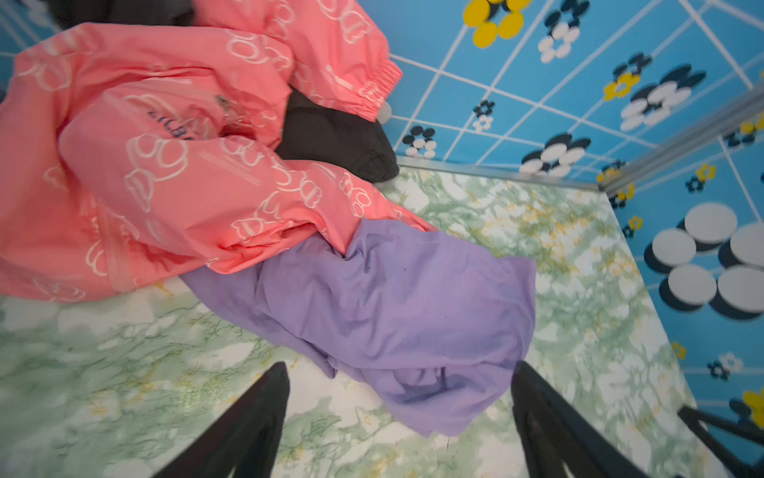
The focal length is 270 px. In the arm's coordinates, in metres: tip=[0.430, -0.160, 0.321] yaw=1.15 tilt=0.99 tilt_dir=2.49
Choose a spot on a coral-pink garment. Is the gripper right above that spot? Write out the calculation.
Coral-pink garment: at (165, 165)
Spot straight below the gripper: (317, 376)
Offset right in the picture ≈ -0.161 m
Offset up in the picture ≈ 0.152 m
Picture right, in the arm's axes = (cos(yaw), sin(yaw)) = (cos(1.15), sin(1.15)) = (0.408, 0.913)
Picture up, in the arm's axes = (-sin(yaw), cos(yaw)) = (-0.913, 0.408)
Move = offset right × picture right + offset up × picture up = -0.161 × (0.408, 0.913) + 0.152 × (-0.913, 0.408) = (-0.204, -0.085) m
Target = tip + move = (0.430, -0.160) + (-0.204, -0.085) = (0.226, -0.245) m
Distance to move = √((-0.204)² + (-0.085)²) = 0.221 m
Lined up (within 0.02 m)? 0.221 ≥ 0.02, so no
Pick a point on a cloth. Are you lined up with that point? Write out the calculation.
Cloth: at (393, 306)
Spot straight below the gripper: (317, 376)
Offset right in the picture ≈ 0.085 m
Offset up in the picture ≈ 0.079 m
Picture right, in the arm's axes = (cos(yaw), sin(yaw)) = (cos(1.15), sin(1.15)) = (0.408, 0.913)
Picture up, in the arm's axes = (-sin(yaw), cos(yaw)) = (-0.913, 0.408)
Move = offset right × picture right + offset up × picture up = 0.085 × (0.408, 0.913) + 0.079 × (-0.913, 0.408) = (-0.037, 0.110) m
Target = tip + move = (0.430, -0.160) + (-0.037, 0.110) = (0.393, -0.050) m
Distance to move = √((-0.037)² + 0.110²) = 0.116 m
Lined up (within 0.02 m)? 0.116 ≥ 0.02, so no
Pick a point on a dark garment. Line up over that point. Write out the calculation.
Dark garment: at (334, 140)
Spot straight below the gripper: (317, 376)
Offset right in the picture ≈ -0.020 m (measured in the arm's xy plane; from this camera angle, the point appears right of the landing spot)
Offset up in the picture ≈ 0.296 m
Picture right, in the arm's axes = (cos(yaw), sin(yaw)) = (cos(1.15), sin(1.15)) = (0.408, 0.913)
Picture up, in the arm's axes = (-sin(yaw), cos(yaw)) = (-0.913, 0.408)
Move = offset right × picture right + offset up × picture up = -0.020 × (0.408, 0.913) + 0.296 × (-0.913, 0.408) = (-0.278, 0.103) m
Target = tip + move = (0.430, -0.160) + (-0.278, 0.103) = (0.152, -0.057) m
Distance to move = √((-0.278)² + 0.103²) = 0.296 m
Lined up before moving (within 0.02 m)? 0.296 ≥ 0.02, so no
